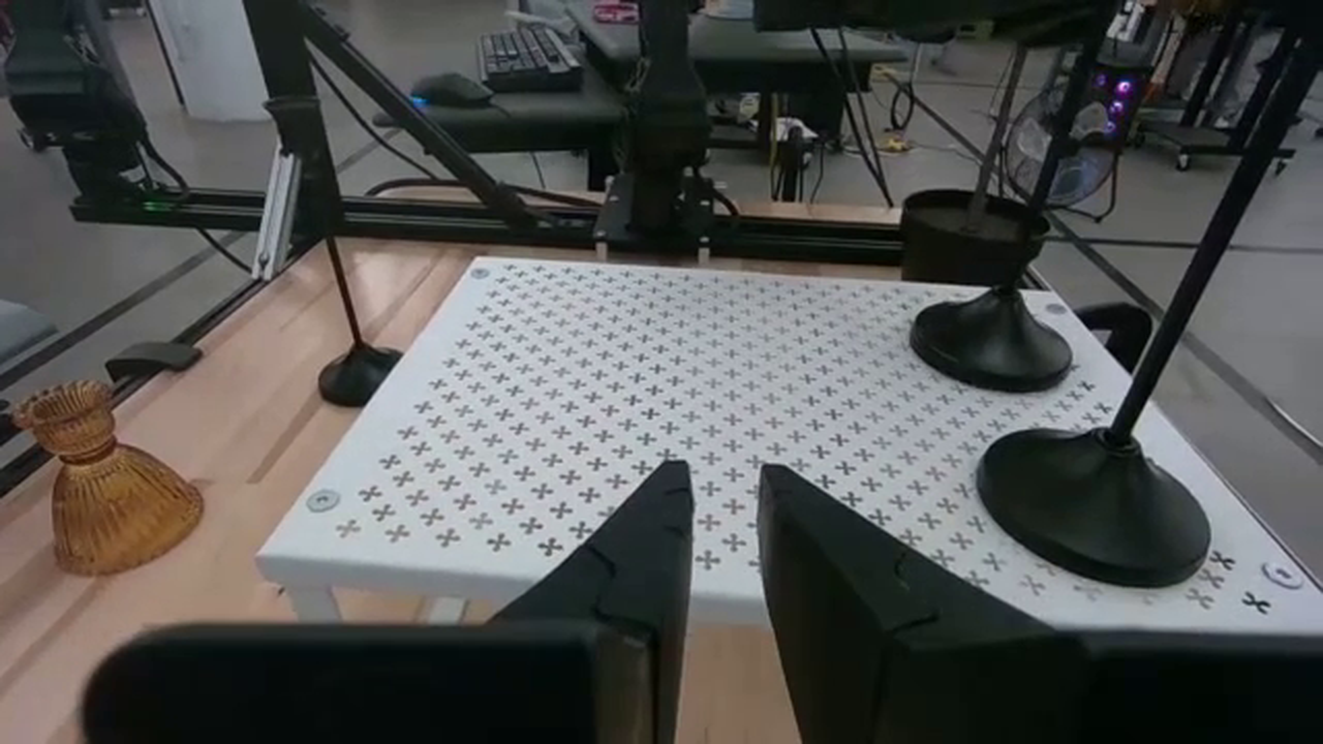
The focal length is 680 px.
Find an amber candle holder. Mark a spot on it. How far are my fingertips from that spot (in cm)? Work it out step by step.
Where the fingertips would meet: at (727, 491), depth ≈ 10.9 cm
Amber candle holder: at (127, 507), depth ≈ 35.2 cm
Forward = object depth - fingertip depth = 35.2 - 10.9 = 24.3 cm
Right of the fingertips ≈ -29.3 cm
Down from the fingertips ≈ 5.0 cm
Straight-line distance = sqrt(forward^2 + right^2 + down^2) = sqrt(24.3^2 + (-29.3)^2 + 5.0^2) = 38.4 cm
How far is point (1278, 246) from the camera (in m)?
2.798
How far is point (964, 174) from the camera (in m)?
3.299
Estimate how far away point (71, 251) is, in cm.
229.2
